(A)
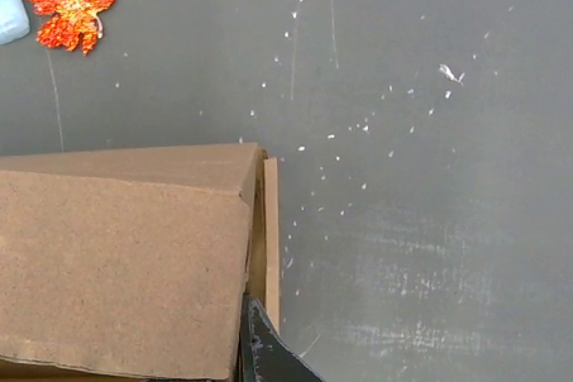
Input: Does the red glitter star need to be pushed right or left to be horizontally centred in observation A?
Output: right
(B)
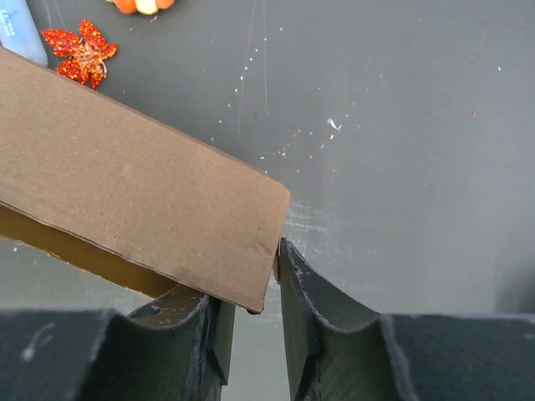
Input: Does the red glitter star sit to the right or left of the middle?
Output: left
